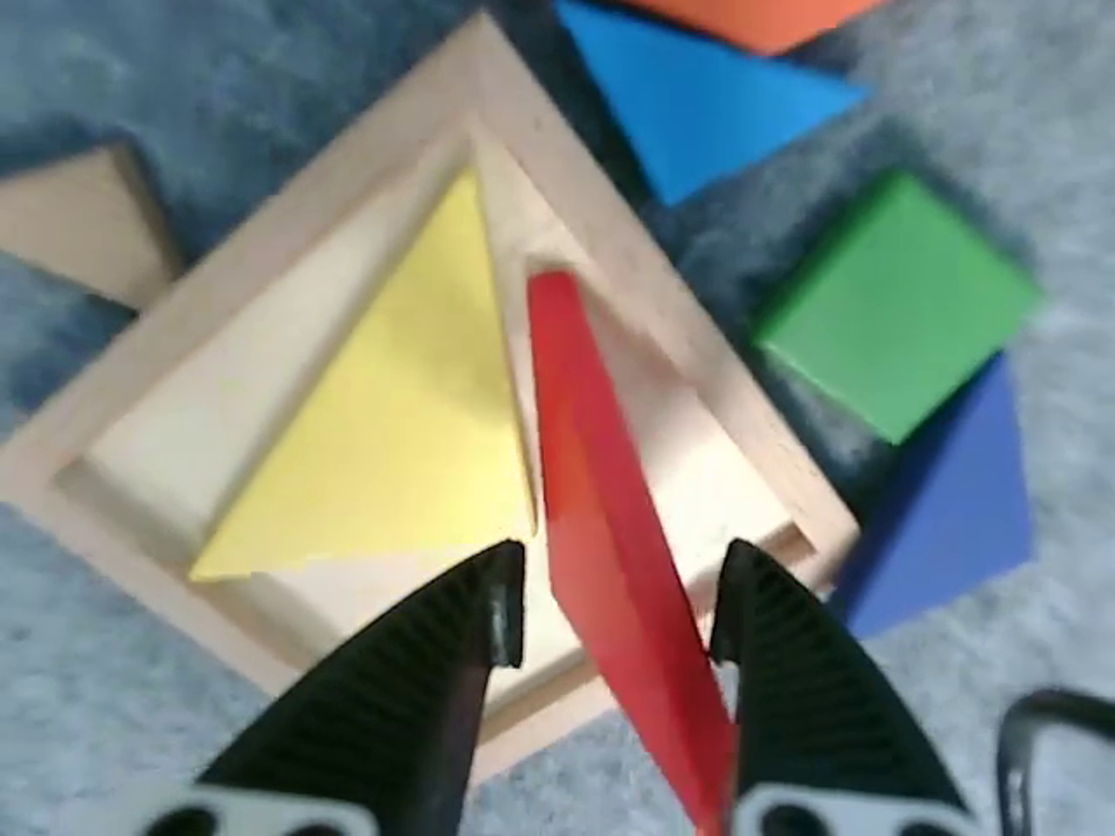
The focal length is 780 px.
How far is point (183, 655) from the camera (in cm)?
17.9
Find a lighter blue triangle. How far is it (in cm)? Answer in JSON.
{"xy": [699, 94], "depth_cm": 11.6}
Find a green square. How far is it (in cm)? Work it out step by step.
Location: (896, 303)
Edge pixels: (817, 248), (968, 378)
Span in pixels = √((968 - 817)² + (378 - 248)²) = 199 px
Actual span ≈ 3.5 cm
Depth = focal length · actual span / span in pixels = 780 · 3.5 / 199 = 13.7 cm
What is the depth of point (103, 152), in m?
0.125
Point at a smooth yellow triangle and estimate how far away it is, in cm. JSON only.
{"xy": [392, 420], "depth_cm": 14.2}
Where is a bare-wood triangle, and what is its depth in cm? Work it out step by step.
Location: (81, 218)
Edge pixels: (22, 259), (163, 214)
Span in pixels = √((163 - 22)² + (259 - 214)²) = 148 px
Actual span ≈ 2.4 cm
Depth = focal length · actual span / span in pixels = 780 · 2.4 / 148 = 12.6 cm
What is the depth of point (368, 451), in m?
0.145
